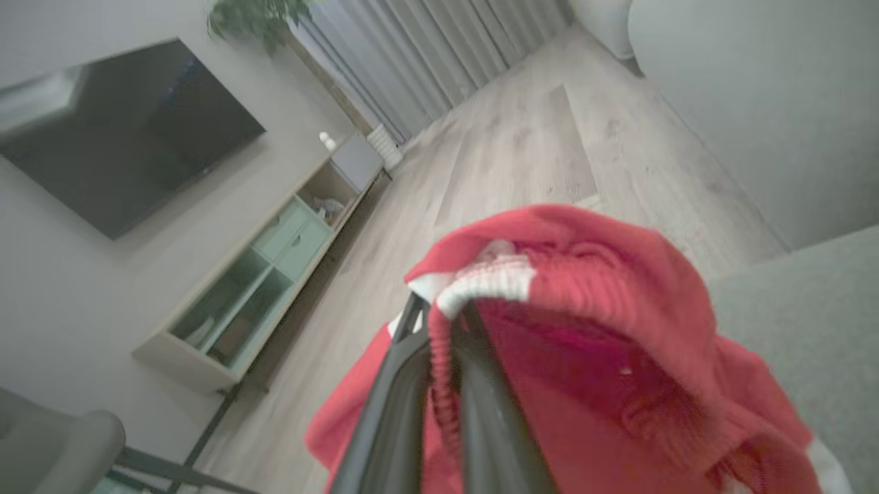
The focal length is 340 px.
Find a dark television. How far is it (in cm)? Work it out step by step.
Pixel: (123, 130)
Edge pixels: (79, 67), (172, 196)
Apparent size = sqrt((172 - 79)^2 + (196 - 67)^2) = 159 px
Physical size ≈ 73.8 cm
Distance = focal length * physical size / apparent size = 340 * 73.8 / 159 = 157.8 cm
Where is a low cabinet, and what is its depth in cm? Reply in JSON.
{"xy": [268, 274], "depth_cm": 171.6}
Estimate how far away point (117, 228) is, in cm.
144.8
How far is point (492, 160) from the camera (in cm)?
173.7
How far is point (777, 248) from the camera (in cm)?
57.8
